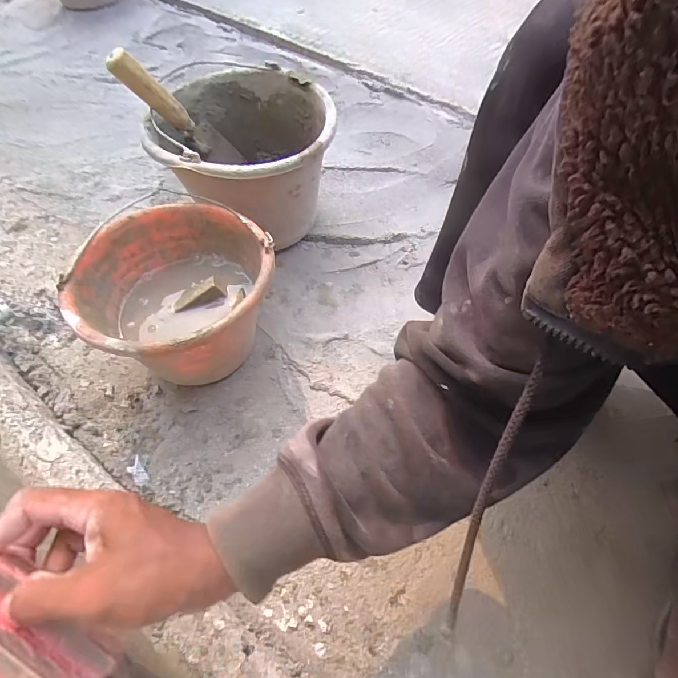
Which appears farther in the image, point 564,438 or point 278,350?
point 278,350

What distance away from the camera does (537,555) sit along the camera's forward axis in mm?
466

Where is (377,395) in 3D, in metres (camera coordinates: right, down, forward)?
(0.028, 0.041, 0.301)

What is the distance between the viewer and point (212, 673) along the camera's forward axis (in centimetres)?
36.4

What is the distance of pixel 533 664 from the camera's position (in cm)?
41.4

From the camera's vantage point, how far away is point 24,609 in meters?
0.21

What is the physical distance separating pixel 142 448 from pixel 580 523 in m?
0.55

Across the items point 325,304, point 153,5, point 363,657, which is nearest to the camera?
point 363,657

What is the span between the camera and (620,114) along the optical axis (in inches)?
5.19

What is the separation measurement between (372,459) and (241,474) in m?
0.30

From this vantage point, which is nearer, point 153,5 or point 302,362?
point 302,362

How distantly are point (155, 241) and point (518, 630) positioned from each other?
646 millimetres

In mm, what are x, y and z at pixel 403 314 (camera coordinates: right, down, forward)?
(102, -38, 649)

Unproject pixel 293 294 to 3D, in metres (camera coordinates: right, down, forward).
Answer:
(-0.076, -0.074, 0.676)

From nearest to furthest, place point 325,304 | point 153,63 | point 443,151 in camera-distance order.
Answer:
point 325,304, point 443,151, point 153,63

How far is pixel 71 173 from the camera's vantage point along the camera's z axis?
852 mm

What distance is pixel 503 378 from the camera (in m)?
0.25

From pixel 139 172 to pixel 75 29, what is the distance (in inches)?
31.42

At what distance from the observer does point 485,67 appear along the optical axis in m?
1.04

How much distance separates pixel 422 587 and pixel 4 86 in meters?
1.41

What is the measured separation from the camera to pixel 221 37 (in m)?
1.20

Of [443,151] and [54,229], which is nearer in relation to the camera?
[54,229]

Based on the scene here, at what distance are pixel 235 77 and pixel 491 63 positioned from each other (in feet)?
2.43
